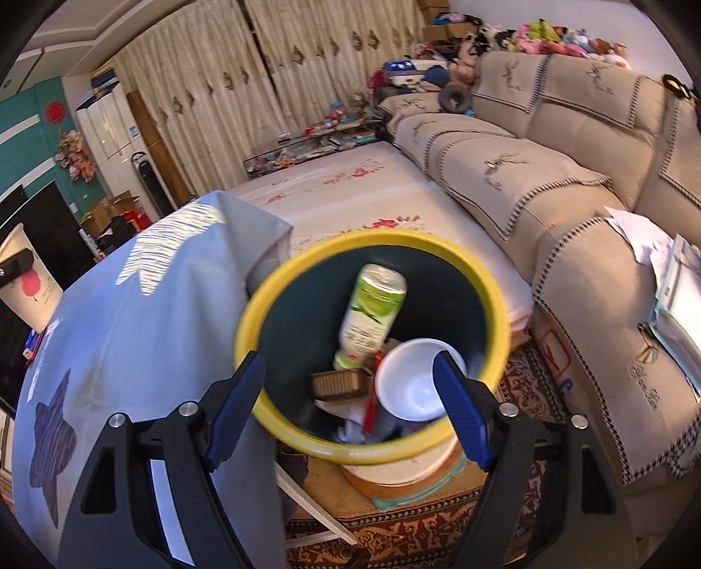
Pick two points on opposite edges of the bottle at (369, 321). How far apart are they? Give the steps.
Physical size ~ 5.2 cm
Edge pixels: (345, 313), (390, 328)
Size in pixels = sqrt((390 - 345)**2 + (328 - 313)**2) = 47 px
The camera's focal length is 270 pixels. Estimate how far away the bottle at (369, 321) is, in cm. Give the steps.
Distance from the camera = focal length * physical size / size in pixels = 270 * 5.2 / 47 = 29.9 cm
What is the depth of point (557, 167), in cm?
66.5
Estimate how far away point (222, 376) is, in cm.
18.6
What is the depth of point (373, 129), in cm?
207.5
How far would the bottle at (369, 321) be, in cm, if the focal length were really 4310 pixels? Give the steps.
Distance from the camera = focal length * physical size / size in pixels = 4310 * 5.2 / 47 = 476.9 cm
